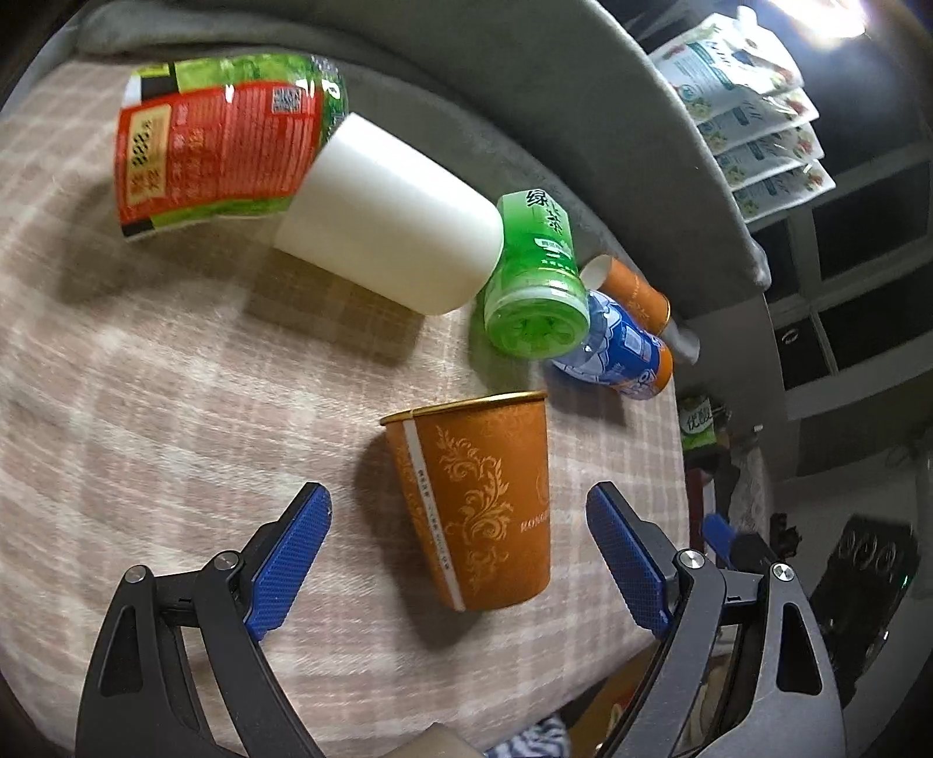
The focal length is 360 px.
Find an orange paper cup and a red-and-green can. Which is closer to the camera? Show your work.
Orange paper cup: pixel (477, 501), depth ~ 12.0 cm
Red-and-green can: pixel (222, 140), depth ~ 8.1 cm
Depths: 8.1 < 12.0
Closer to the camera: red-and-green can
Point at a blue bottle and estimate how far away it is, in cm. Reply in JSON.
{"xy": [617, 350], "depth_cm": 22.7}
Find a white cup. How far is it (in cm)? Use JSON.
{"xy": [392, 215], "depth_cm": 12.8}
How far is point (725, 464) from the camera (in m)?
0.820
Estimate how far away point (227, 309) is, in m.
0.132
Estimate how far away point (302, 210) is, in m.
0.115
